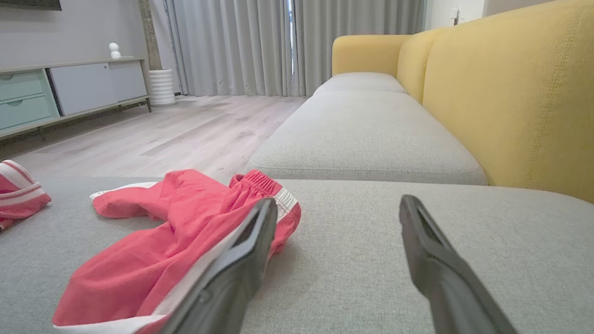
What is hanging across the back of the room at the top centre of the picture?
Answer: Long grey curtains are hanging there.
Where along the depth axis is the shorts seen at column 155, row 262, counting from the camera? Tell me briefly.
Answer: 0.8 ft.
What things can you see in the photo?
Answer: Sofa, red clothing, cabinet, curtains, white pot, gripper fingers
Give me the depth of the point at column 179, row 231. Answer in a sentence.
Answer: The camera is 0.9 ft from the point at column 179, row 231.
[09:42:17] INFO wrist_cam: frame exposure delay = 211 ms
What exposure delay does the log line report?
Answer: The log line reports an exposure delay of 211 ms.
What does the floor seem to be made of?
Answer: The floor seems to be made of pale wood or wood-look planks.
